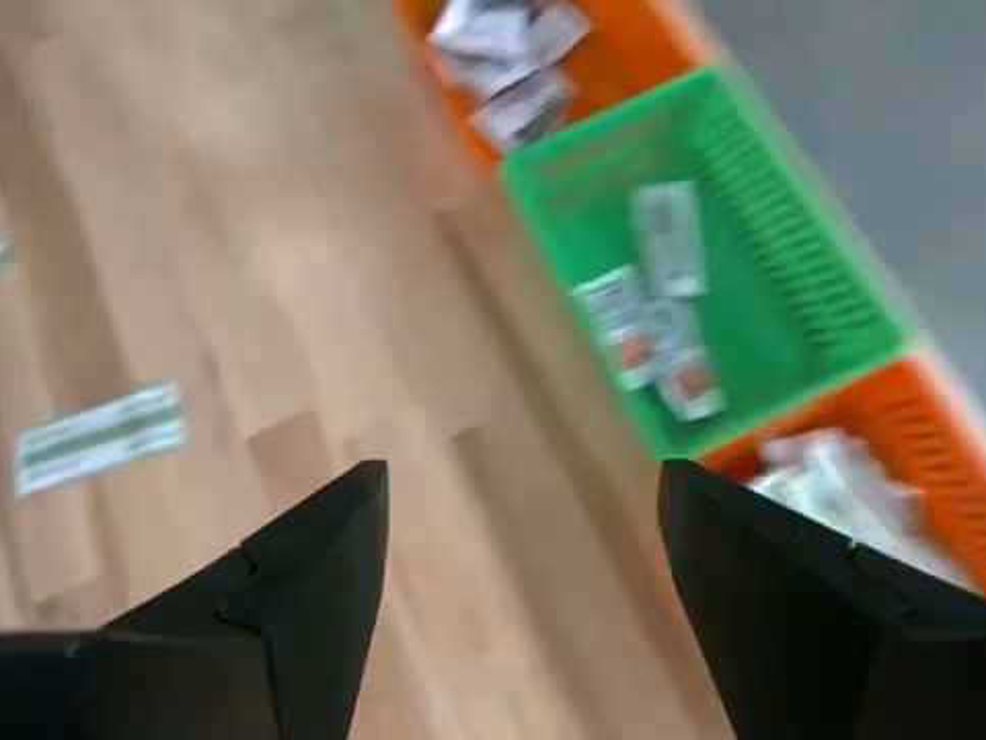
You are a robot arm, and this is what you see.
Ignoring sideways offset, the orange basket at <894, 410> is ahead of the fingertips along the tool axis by 15.2 centimetres.
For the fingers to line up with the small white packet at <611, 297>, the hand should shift 5.7 centimetres right.
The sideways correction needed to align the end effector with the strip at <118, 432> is 19.0 centimetres left.
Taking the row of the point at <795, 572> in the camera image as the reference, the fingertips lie above it.
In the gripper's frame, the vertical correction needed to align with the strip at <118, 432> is 9.2 centimetres down.
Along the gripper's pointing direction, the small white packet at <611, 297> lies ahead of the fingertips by 22.2 centimetres.
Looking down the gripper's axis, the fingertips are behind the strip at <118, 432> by 20.8 centimetres.
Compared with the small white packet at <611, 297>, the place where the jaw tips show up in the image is lower.
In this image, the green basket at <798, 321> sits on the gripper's right.
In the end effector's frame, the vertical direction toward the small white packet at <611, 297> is down.
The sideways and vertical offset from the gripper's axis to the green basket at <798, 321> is 14.2 centimetres right and 3.2 centimetres down.
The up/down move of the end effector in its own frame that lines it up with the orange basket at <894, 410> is 5.4 centimetres down.
